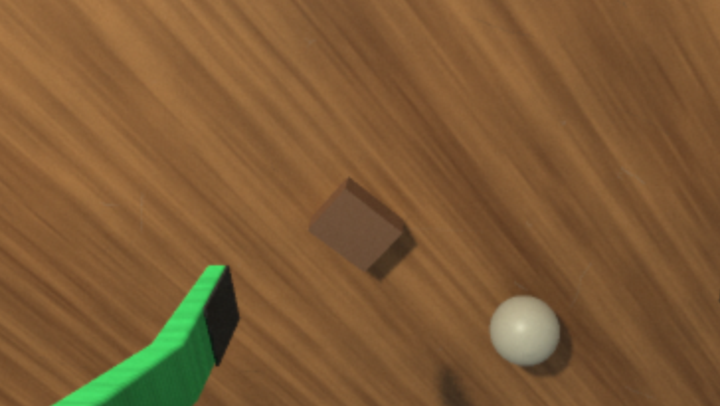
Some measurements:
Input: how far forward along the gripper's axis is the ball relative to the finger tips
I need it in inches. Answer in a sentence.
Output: The forward offset of the ball from the gripper's fingertips along the gripper's pointing direction is 3.4 in.
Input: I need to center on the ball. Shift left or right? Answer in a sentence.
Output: For alignment with the ball, the direction of travel is right.
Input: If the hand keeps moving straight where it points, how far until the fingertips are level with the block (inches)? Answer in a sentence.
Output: Along the gripper's pointing direction, the block lies ahead of the fingertips by 3.9 in.
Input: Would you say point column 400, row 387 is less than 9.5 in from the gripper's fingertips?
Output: yes
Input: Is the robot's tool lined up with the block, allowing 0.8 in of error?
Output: no
